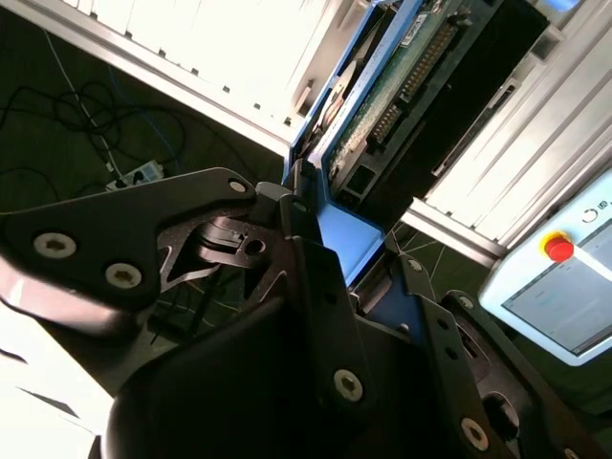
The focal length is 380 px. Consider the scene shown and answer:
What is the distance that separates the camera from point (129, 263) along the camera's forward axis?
0.234ft

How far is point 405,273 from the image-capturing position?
0.390ft

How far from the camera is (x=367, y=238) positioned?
0.430 feet

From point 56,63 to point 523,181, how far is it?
140.8 centimetres

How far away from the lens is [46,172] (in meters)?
1.406

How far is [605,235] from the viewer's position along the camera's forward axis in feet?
1.507

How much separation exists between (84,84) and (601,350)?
4.987 feet

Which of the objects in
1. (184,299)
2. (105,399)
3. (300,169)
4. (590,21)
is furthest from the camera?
(184,299)

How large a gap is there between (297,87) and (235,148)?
3.097 feet

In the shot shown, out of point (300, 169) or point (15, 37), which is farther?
point (15, 37)

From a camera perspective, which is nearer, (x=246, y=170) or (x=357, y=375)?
(x=357, y=375)

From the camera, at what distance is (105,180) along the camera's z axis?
4.628 ft

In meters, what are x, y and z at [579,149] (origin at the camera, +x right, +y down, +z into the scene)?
(0.327, -0.093, 0.445)

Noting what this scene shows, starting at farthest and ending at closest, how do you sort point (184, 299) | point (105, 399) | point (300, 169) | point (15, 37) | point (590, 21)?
point (184, 299) > point (15, 37) > point (590, 21) > point (300, 169) > point (105, 399)

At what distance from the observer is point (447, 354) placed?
0.087m

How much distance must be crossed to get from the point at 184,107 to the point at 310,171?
125.6 cm

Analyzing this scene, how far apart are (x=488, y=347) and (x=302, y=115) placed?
0.357 m

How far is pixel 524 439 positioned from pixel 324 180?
0.325ft

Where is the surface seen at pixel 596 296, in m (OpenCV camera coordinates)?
(0.394, 0.094, 0.505)

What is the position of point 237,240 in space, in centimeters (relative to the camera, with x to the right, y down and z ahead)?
(-1.9, 0.4, 10.9)

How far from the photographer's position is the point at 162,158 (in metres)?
1.366

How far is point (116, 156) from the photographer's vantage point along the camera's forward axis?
136.7cm

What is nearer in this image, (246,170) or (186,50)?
(186,50)
